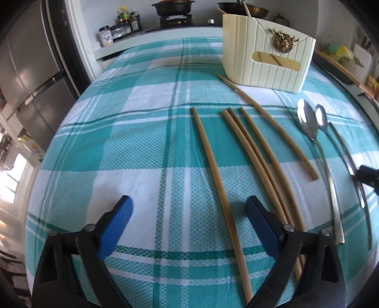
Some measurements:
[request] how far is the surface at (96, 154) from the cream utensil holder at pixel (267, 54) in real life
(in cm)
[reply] roughly 28.7 cm
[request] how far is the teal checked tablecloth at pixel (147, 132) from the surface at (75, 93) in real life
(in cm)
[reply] roughly 75.1 cm
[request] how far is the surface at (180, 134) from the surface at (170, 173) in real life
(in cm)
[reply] roughly 4.9 cm
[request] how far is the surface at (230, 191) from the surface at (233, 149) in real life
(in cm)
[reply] roughly 4.6 cm
